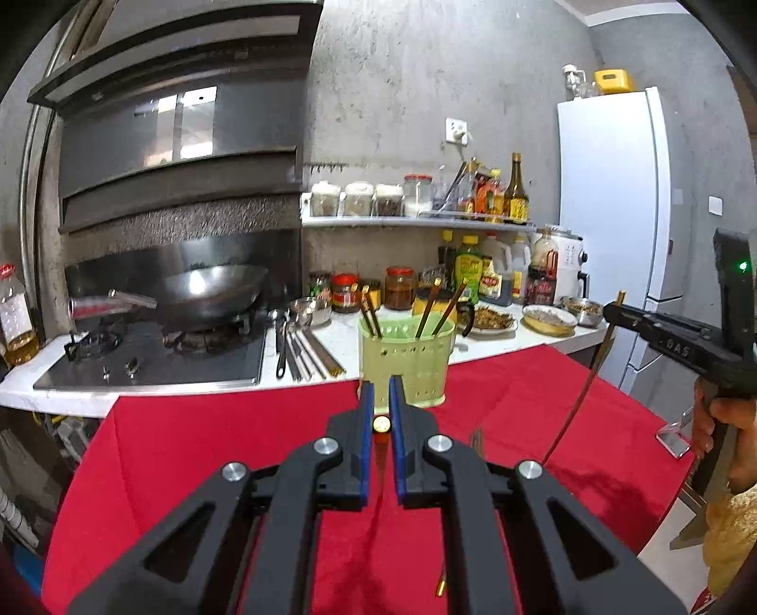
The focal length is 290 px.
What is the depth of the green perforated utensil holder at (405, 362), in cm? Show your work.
True span ~ 13.9 cm
Opposite edges: (359, 365), (451, 353)
Apparent span = sqrt((451 - 359)**2 + (365 - 353)**2) = 93 px
Depth = focal length * true span / apparent span = 290 * 13.9 / 93 = 43.3 cm
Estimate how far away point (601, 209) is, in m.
0.830
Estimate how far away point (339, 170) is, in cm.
78.9
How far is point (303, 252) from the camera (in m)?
0.845
